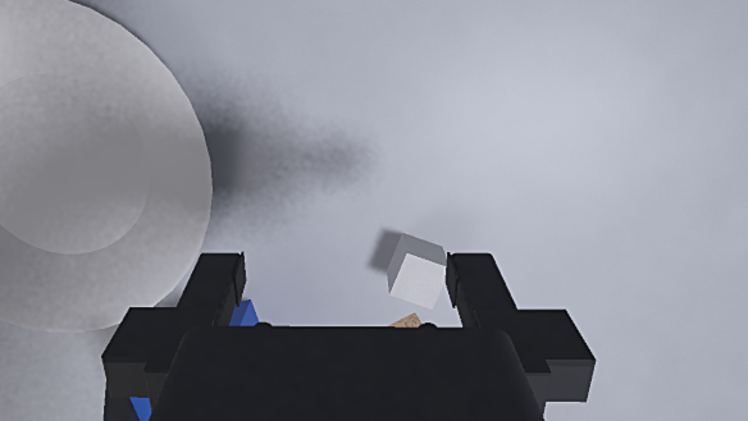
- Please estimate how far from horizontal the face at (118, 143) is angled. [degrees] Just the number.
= 0
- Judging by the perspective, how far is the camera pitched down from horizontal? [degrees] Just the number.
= 72
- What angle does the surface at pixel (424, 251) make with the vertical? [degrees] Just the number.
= 0
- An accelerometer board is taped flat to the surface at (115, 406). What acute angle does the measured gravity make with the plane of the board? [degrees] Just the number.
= 0
